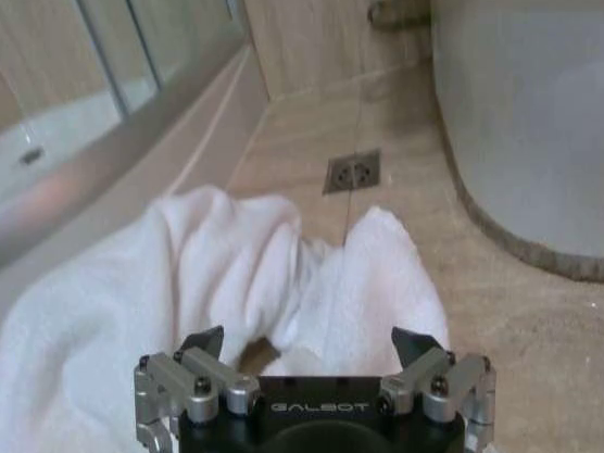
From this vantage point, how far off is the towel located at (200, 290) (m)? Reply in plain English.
0.385 meters.
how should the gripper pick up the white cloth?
Pinch a raised fold between the jaws and lift slowly, since it's soft and may drag on the floor.
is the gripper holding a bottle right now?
No, no bottle there.
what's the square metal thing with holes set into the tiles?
It's a floor drain.
